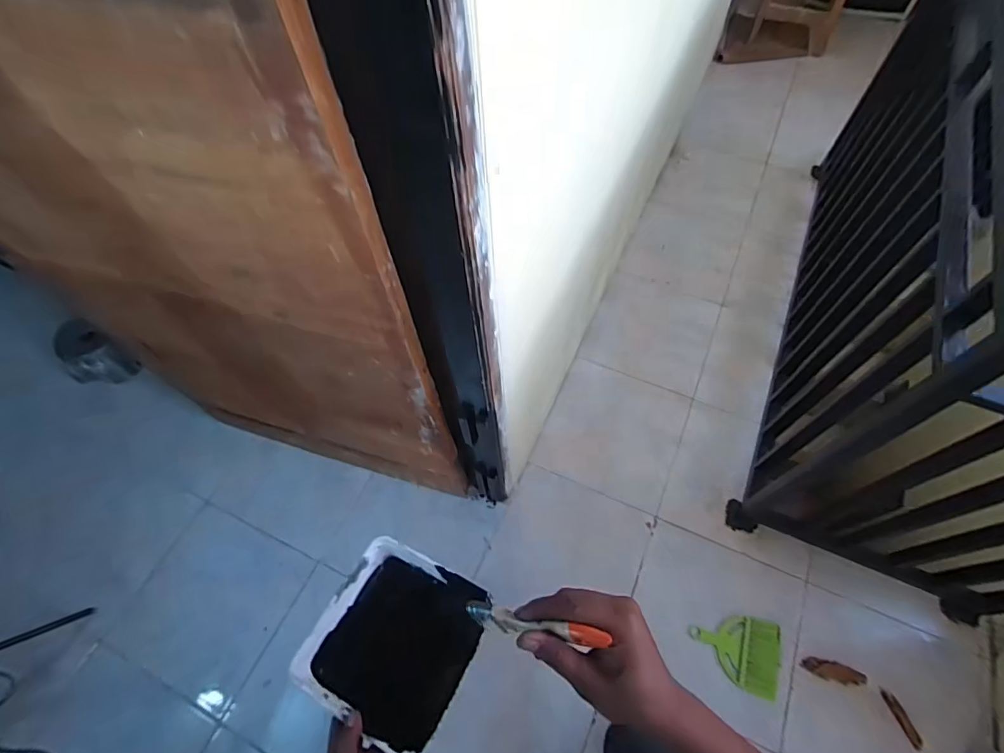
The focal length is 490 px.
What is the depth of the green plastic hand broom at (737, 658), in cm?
117.2
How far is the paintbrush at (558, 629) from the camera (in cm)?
41.6
